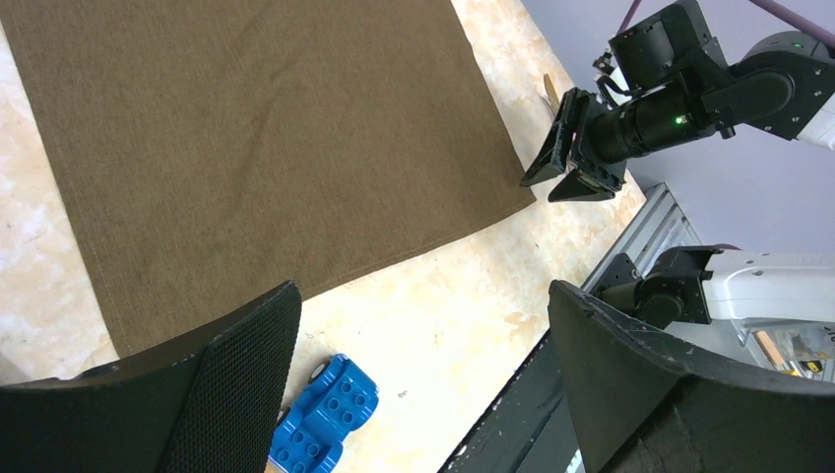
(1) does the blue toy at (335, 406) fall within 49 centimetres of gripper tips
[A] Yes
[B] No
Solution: A
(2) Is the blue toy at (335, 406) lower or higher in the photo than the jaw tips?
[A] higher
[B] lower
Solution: B
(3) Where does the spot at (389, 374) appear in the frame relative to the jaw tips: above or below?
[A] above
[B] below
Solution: B
